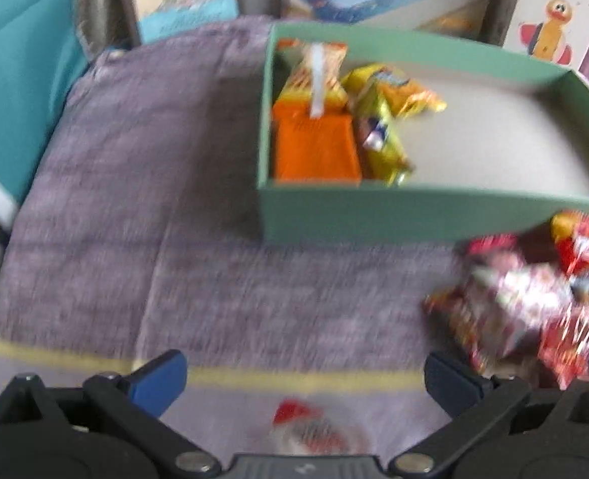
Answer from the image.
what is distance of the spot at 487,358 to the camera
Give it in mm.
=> approximately 179 millimetres
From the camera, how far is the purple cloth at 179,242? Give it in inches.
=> approximately 9.7 inches
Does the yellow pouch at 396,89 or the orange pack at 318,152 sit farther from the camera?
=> the yellow pouch
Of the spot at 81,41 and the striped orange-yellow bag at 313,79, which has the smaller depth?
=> the striped orange-yellow bag at 313,79
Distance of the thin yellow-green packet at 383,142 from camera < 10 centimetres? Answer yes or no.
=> no
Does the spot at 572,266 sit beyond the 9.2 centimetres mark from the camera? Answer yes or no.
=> yes
